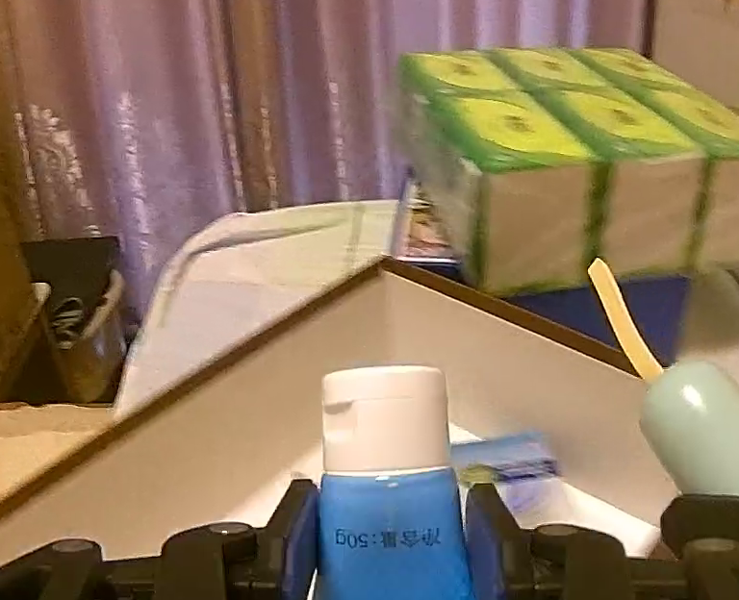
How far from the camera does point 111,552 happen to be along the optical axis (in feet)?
1.216

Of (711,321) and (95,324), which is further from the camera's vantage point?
(95,324)

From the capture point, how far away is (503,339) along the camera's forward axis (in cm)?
43.3

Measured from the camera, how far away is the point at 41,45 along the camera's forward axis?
56.45 inches

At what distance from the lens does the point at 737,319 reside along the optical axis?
580 mm

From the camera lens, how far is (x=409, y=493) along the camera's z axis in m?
0.140

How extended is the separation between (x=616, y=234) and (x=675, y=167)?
0.199 ft

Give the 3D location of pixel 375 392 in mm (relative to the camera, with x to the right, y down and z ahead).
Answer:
(1, 20, 152)

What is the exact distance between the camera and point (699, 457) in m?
0.178

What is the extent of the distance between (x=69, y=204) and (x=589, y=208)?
151.8cm

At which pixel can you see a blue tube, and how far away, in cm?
[391, 560], 13.0 cm

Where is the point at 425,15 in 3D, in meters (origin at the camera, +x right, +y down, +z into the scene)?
(0.112, -0.590, 1.406)

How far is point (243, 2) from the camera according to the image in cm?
133.3

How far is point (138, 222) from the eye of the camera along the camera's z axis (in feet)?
5.525

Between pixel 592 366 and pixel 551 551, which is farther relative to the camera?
pixel 592 366

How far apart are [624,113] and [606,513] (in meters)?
0.282

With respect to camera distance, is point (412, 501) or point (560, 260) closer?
point (412, 501)

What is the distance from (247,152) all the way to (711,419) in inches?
56.67
